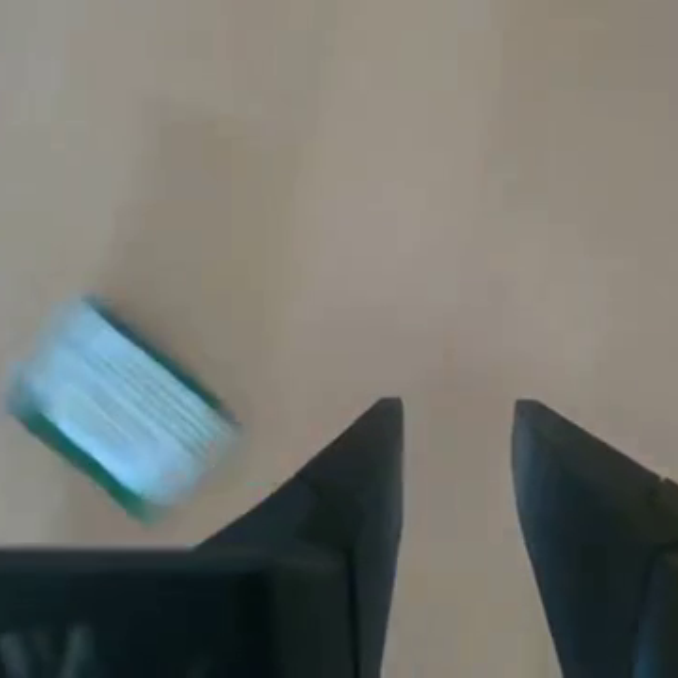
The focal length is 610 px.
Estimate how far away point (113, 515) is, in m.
0.163
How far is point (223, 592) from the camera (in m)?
0.033
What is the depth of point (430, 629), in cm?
16.9
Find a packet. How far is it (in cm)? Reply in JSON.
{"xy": [119, 407], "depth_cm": 16.1}
